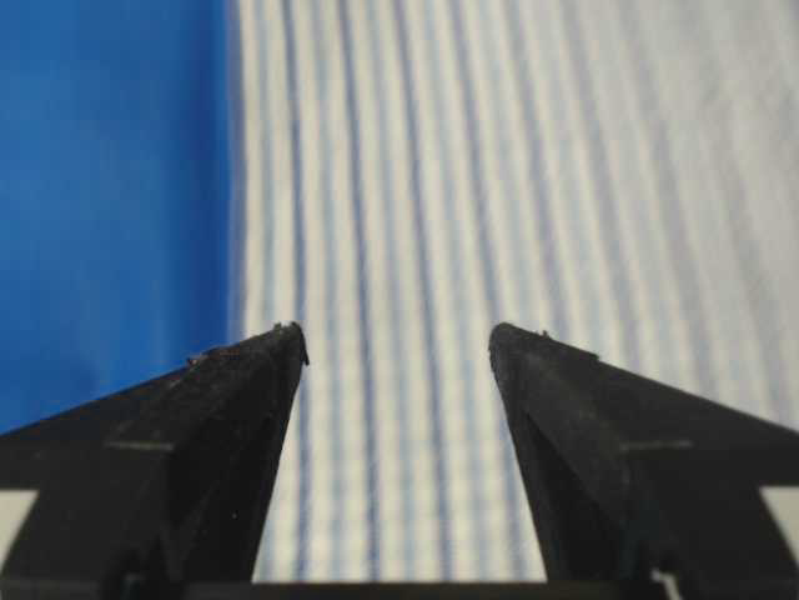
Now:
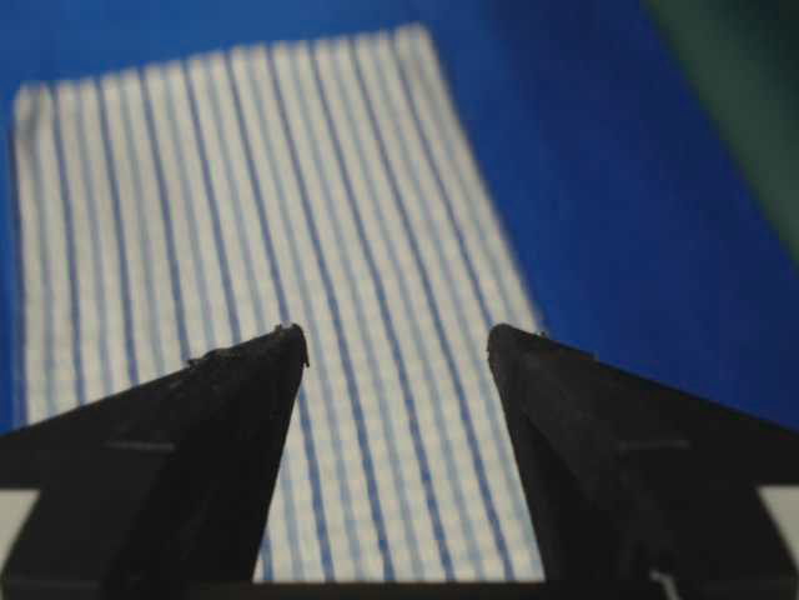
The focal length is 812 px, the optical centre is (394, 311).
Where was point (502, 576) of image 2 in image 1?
hidden
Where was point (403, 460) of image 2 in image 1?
hidden
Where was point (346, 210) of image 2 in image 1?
[624, 69]
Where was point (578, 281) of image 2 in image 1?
out of view
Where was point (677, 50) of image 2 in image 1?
out of view
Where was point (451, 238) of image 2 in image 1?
[759, 116]
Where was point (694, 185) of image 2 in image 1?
out of view
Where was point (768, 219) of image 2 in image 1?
out of view
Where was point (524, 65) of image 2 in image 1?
out of view
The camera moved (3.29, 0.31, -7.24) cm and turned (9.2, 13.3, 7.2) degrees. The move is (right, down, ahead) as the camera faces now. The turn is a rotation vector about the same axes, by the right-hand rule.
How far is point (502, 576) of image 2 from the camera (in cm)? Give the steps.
In image 1: hidden, so can't triangulate
Depth by eye ≈ 37.7 cm
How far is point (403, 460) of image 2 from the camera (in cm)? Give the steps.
In image 1: hidden, so can't triangulate
Depth by eye ≈ 40.2 cm
